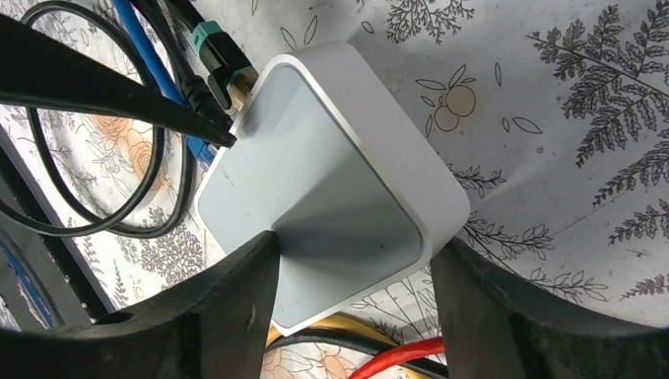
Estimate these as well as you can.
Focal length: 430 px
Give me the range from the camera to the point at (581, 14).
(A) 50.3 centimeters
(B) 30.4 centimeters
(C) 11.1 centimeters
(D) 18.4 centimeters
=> C
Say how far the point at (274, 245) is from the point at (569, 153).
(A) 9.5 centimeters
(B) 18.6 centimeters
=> A
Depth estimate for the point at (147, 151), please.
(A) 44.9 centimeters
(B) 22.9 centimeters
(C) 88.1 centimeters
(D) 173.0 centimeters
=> B
